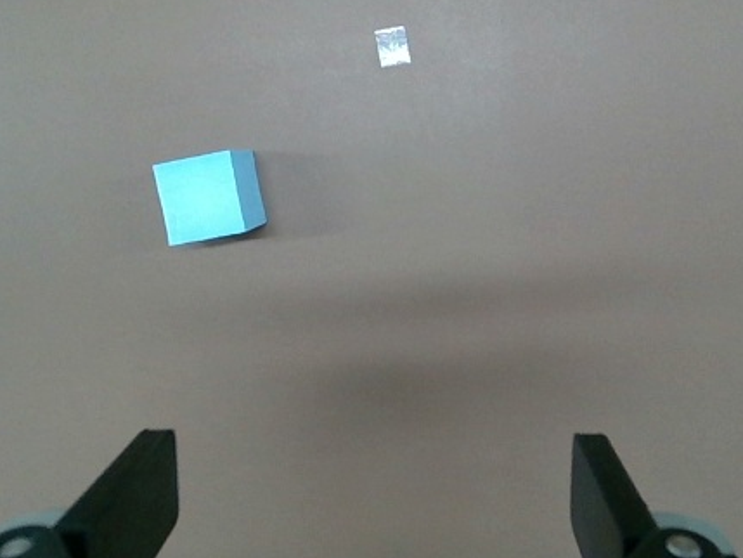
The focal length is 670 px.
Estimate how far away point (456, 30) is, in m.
0.541
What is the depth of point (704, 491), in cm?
56.3
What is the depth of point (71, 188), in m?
0.559
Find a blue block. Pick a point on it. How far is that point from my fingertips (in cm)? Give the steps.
Where the fingertips would meet: pixel (377, 446), depth ≈ 16.4 cm
Blue block: pixel (212, 201), depth ≈ 50.0 cm
Ahead = object depth − fingertip depth = 50.0 − 16.4 = 33.6 cm
Right of the fingertips ≈ -14.4 cm
Down from the fingertips ≈ -5.6 cm
Total distance = √(ahead² + right² + down²) = √(33.6² + (-14.4)² + (-5.6)²) = 37.0 cm
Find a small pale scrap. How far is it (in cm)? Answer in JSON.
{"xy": [392, 45], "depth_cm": 54.4}
